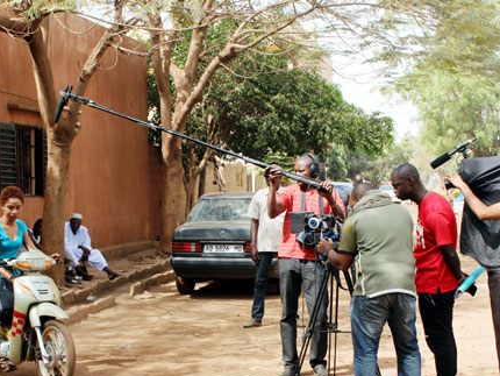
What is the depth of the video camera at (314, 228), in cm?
593.8
